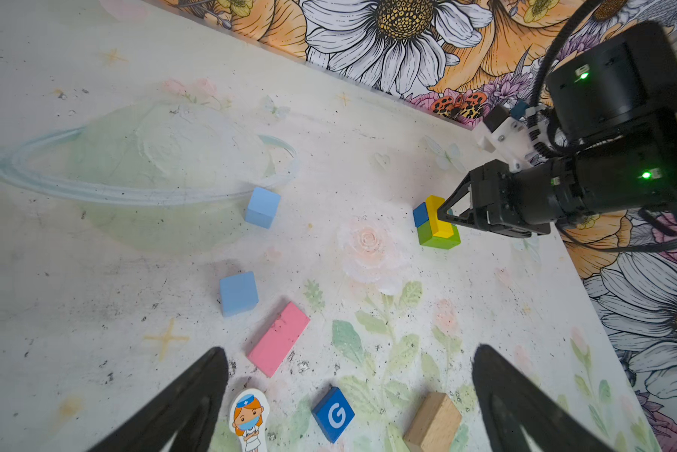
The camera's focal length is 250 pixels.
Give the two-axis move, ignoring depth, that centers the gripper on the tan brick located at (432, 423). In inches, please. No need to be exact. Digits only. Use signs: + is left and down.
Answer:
[-3, 8]
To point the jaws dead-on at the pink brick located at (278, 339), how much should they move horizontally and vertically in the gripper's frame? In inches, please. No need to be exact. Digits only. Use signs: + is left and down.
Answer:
[3, 5]
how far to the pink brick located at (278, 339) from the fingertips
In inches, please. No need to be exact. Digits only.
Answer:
7
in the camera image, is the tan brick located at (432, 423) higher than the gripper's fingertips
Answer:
no
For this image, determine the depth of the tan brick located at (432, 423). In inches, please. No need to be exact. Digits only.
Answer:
10
